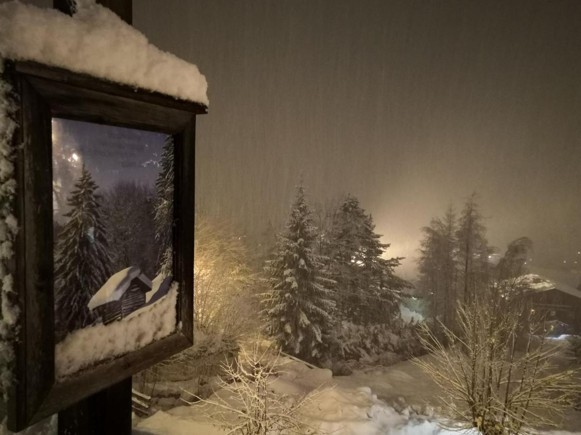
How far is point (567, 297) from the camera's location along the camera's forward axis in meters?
27.4

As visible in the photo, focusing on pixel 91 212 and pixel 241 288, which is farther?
pixel 241 288

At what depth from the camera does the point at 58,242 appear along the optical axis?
124 centimetres

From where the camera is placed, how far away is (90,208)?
136cm

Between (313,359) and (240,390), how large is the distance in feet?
44.3

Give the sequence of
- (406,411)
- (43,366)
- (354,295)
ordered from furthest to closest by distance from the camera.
1. (354,295)
2. (406,411)
3. (43,366)

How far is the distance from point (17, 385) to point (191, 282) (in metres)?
0.82

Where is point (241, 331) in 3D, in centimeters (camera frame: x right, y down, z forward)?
(-226, 524, 1584)

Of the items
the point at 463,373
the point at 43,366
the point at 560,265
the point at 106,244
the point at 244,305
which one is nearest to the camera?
the point at 43,366

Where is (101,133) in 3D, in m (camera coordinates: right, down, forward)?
(-0.74, -0.33, 1.34)

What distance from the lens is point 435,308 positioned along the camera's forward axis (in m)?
27.7

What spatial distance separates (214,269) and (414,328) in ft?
48.6

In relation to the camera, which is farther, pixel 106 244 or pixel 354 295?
pixel 354 295

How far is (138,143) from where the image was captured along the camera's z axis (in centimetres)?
151

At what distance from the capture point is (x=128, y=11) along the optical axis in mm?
1571

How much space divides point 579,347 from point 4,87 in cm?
2770

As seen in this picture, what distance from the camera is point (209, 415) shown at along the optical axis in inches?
266

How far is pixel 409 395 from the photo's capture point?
56.2 feet

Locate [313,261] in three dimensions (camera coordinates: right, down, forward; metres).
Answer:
(1.33, 2.62, 20.41)

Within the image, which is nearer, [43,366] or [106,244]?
[43,366]

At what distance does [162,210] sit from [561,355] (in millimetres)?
28348

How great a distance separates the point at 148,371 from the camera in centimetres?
1248

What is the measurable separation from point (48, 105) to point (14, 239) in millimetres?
453
